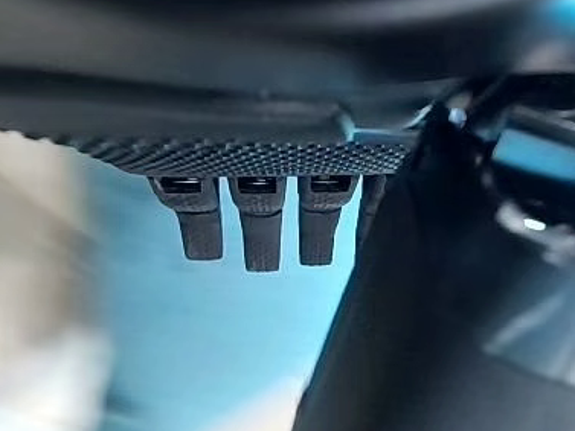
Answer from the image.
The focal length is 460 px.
[request] So which is further, the spot at pixel (433, 107) or the spot at pixel (331, 209)? Answer in a sentence.
[reply] The spot at pixel (331, 209) lies farther out.
[request] Estimate the distance that separates the spot at pixel (456, 340) and the spot at pixel (427, 230). Answer in a sentence.
[reply] I get 0.015 m.
[request] If I'm looking through this camera, how far away is the spot at pixel (443, 223)? Tell me briefly.
[reply] Roughly 0.062 m from the viewpoint.
[request] What is the Euclidean distance between the spot at pixel (433, 107) and the spot at pixel (443, 223)? Tell me briefly.
[reply] Approximately 0.017 m.
[request] From this vantage point, how far off is the spot at pixel (572, 186)? Tell me briefly.
[reply] Roughly 0.060 m from the viewpoint.
[request] Find the depth of the spot at pixel (456, 340). Tell me briefly.
[reply] Approximately 0.060 m.
[request] Please compute the straight-line distance between the spot at pixel (331, 209) and the spot at pixel (404, 83). Tell me briefly.
[reply] Estimated: 0.094 m.
